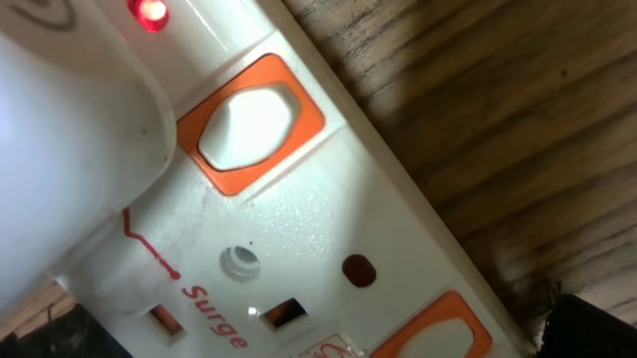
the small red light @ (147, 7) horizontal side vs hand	left
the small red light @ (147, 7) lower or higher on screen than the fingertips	higher
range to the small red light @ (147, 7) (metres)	0.064
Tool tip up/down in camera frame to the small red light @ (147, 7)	up
